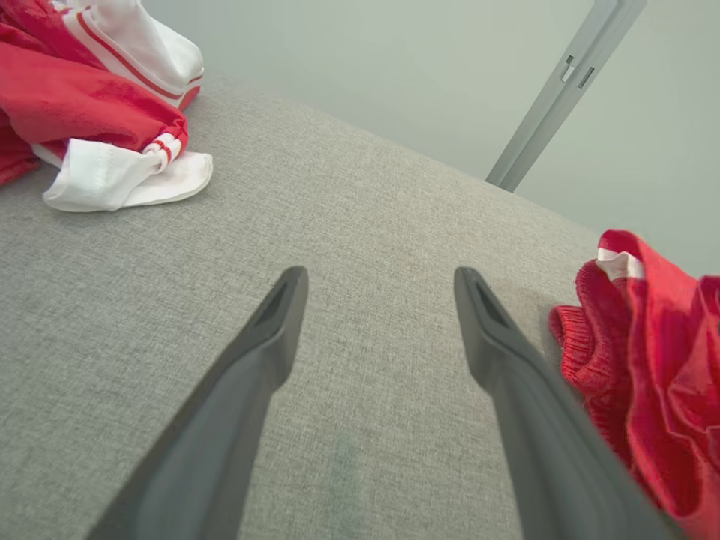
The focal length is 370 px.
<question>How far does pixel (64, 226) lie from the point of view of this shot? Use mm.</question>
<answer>173mm</answer>
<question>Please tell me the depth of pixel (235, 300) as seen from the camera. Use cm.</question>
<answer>17.6cm</answer>
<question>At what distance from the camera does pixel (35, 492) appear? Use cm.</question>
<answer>11.1cm</answer>
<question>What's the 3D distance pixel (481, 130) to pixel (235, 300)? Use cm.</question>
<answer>61.1cm</answer>
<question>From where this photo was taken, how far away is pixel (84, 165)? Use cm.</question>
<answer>16.4cm</answer>
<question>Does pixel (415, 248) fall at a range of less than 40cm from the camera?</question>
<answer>yes</answer>
